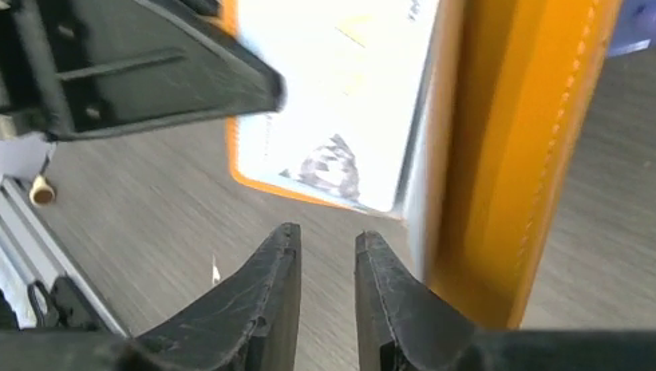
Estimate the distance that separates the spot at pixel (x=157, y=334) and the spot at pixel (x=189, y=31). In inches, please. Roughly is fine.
It comes to 5 inches.

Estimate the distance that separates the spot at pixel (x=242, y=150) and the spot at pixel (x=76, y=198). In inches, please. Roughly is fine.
It comes to 19 inches.

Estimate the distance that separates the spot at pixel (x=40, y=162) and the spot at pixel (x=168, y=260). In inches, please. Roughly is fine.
It comes to 12 inches.

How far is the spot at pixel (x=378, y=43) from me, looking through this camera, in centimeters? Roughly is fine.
It's 18 centimeters away.

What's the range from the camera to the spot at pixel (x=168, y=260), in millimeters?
That's 503 millimeters.

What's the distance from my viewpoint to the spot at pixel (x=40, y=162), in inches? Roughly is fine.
Approximately 28 inches.

